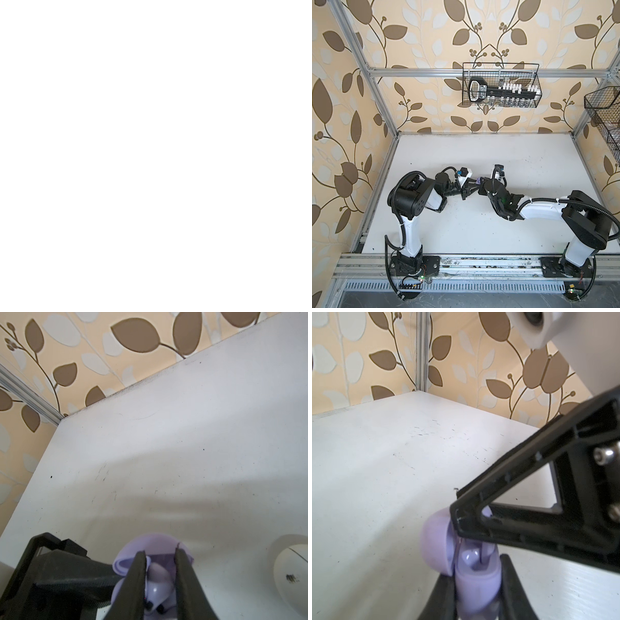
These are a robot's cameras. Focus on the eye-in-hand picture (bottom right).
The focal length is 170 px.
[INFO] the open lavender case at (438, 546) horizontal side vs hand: Left.
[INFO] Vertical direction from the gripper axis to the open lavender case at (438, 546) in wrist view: Up.
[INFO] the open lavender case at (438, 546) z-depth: 73 millimeters.
